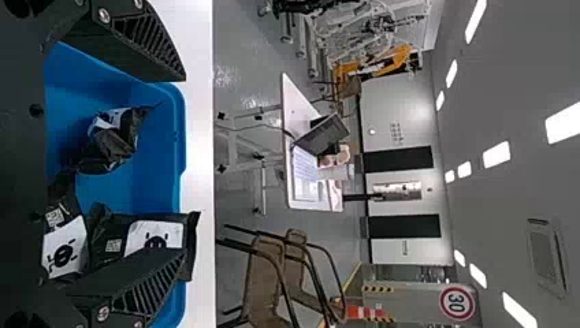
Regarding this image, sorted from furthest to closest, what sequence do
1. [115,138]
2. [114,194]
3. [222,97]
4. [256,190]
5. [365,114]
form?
[365,114]
[256,190]
[222,97]
[114,194]
[115,138]

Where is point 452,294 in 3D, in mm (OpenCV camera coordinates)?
(2221, 1865, 4157)

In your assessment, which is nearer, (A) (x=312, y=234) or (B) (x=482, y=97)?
(A) (x=312, y=234)

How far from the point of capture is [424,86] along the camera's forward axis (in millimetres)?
7881

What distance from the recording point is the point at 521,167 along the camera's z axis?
390.4cm

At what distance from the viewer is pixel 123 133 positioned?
1.074ft

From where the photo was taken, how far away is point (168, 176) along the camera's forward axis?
1.343 ft

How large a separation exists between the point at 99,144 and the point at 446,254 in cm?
968.1

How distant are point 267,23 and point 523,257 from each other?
14.930 feet

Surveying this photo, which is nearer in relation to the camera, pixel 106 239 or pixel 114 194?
pixel 106 239

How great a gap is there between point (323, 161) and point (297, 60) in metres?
2.638

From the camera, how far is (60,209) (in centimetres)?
29.3

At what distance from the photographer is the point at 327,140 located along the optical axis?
146.6cm

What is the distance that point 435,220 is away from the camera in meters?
8.393

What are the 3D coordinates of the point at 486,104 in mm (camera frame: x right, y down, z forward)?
(3208, -975, 4935)

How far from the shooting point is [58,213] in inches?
11.41

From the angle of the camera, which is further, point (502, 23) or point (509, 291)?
point (509, 291)

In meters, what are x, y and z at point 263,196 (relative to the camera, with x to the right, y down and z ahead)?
(-0.257, 0.276, 2.445)

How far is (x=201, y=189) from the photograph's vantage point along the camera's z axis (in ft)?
1.877

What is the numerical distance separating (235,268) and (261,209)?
1.724 ft

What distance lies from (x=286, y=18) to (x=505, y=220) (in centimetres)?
441.8

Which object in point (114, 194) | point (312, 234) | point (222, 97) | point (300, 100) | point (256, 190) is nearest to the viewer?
point (114, 194)

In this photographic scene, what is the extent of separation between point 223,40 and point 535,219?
401.6cm
